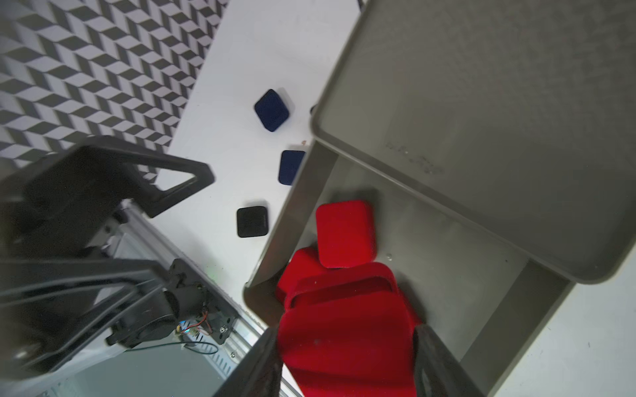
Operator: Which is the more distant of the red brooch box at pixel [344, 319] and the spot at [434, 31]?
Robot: The spot at [434, 31]
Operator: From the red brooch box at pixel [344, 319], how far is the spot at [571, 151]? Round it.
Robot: 15 cm
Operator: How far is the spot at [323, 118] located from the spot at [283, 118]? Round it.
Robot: 27 cm
